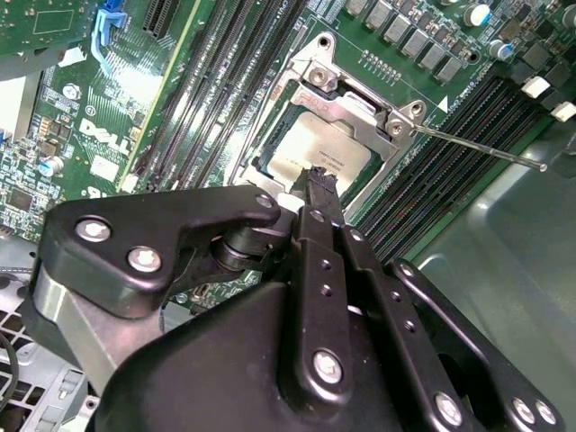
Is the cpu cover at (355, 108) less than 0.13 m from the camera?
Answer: No
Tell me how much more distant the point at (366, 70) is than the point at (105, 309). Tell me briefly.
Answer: About 0.098 m.
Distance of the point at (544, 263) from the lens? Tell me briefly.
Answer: The point at (544, 263) sits about 0.154 m away.
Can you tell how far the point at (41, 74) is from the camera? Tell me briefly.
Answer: Its depth is about 0.169 m.
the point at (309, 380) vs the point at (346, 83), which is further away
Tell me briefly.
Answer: That's the point at (346, 83).
